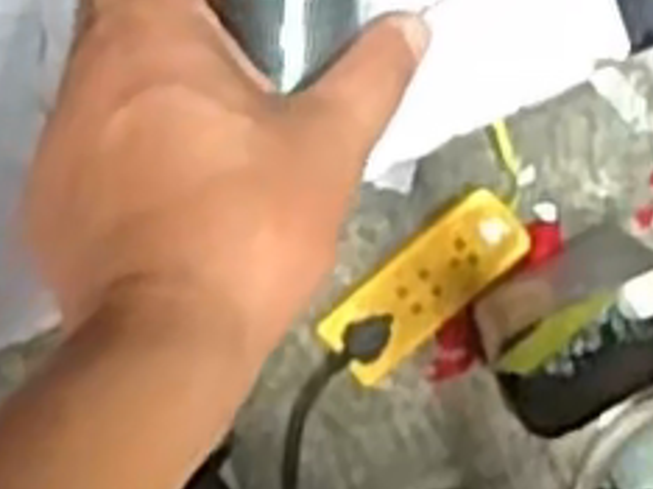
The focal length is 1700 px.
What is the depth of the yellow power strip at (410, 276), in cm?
130.3
